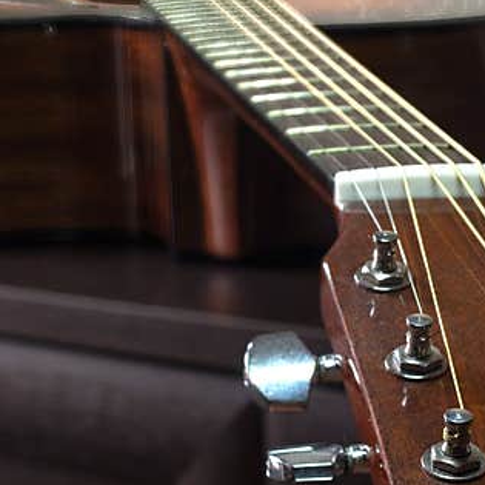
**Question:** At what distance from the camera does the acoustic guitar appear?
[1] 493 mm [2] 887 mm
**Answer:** [2]

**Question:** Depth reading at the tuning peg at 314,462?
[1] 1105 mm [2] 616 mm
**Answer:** [2]

